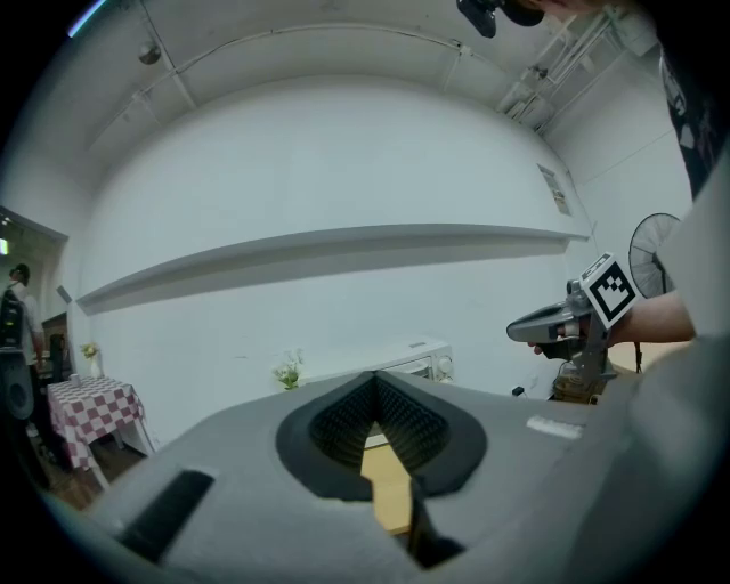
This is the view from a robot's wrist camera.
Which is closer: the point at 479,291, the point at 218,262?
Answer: It looks like the point at 218,262 is nearer.
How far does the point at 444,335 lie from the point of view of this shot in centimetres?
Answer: Around 84.2 centimeters.
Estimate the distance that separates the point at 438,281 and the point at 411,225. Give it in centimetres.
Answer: Straight line: 33.4 centimeters.
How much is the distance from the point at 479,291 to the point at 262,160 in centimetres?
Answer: About 137.7 centimeters apart.
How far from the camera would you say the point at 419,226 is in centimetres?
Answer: About 75.3 centimeters from the camera.
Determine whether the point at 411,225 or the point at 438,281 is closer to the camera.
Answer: The point at 411,225 is nearer.
